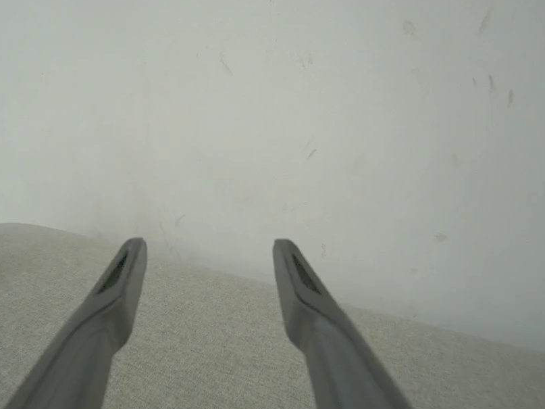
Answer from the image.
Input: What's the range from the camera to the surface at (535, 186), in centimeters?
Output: Looks like 34.5 cm.
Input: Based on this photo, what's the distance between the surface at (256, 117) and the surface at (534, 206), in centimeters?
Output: approx 28.8 cm
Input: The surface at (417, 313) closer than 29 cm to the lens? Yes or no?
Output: No
